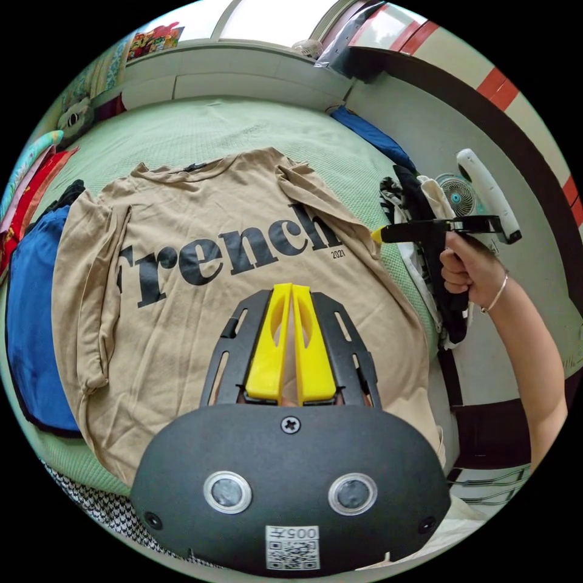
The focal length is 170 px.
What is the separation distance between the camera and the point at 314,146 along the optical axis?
0.465 m

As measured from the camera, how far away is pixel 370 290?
279mm

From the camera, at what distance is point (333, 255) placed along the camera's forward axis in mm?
279

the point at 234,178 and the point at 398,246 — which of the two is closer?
the point at 234,178

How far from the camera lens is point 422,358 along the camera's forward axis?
0.273 m

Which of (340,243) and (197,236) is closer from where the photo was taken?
(197,236)

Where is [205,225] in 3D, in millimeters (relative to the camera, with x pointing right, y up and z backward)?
(-136, 107, -227)

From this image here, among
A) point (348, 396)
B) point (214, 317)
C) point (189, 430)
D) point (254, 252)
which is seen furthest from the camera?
point (254, 252)

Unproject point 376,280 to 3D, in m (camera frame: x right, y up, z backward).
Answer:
(0.151, 0.026, -0.292)

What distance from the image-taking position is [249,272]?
0.227 metres

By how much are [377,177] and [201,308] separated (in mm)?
695

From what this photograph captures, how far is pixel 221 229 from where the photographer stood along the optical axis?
233mm

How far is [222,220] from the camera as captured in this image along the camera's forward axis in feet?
0.785

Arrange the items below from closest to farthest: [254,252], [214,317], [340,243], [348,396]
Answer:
1. [348,396]
2. [214,317]
3. [254,252]
4. [340,243]

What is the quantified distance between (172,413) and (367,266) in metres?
0.368

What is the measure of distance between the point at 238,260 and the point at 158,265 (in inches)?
4.44

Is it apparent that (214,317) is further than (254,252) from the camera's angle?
No

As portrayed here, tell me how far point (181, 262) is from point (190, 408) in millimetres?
183

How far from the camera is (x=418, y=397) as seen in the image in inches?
9.67

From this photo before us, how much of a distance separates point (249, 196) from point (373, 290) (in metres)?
0.278

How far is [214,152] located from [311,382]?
49.3 cm

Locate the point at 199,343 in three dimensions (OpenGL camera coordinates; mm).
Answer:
(-112, -56, -177)

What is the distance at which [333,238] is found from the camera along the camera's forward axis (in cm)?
29.3
